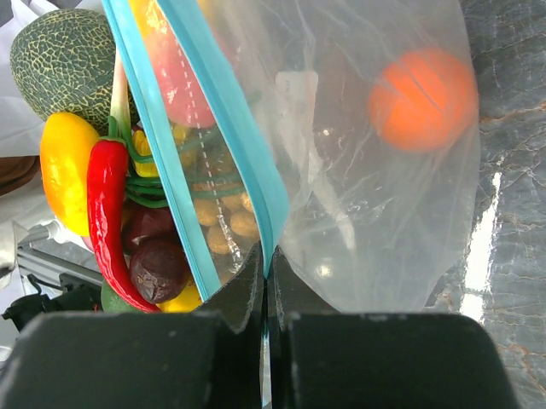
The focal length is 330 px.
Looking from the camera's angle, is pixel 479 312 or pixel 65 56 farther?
pixel 479 312

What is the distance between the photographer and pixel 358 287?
0.34 meters

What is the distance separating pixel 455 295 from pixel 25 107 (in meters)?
0.61

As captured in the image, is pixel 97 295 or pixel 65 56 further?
pixel 97 295

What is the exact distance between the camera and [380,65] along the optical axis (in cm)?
29.2

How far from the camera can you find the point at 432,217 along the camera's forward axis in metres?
0.31

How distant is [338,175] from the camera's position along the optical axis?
32.0 cm

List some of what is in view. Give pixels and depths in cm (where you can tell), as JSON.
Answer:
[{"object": "teal zipper", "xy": [226, 128]}, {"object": "round orange", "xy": [422, 98], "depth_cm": 28.1}]

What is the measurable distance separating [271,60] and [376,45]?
96 mm

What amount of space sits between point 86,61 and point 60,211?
136 millimetres

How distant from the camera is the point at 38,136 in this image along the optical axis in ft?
1.63

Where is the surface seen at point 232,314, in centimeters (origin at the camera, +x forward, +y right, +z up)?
(7.5, -0.9, -2.5)

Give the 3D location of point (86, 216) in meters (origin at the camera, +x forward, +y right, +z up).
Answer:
(0.301, -0.168, -0.010)

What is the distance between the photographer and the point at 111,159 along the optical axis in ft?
0.87

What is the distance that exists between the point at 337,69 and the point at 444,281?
0.23 m

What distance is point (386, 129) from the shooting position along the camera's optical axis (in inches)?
11.76

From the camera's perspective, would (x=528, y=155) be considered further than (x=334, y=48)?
No

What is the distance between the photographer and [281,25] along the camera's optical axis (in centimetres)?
31.1
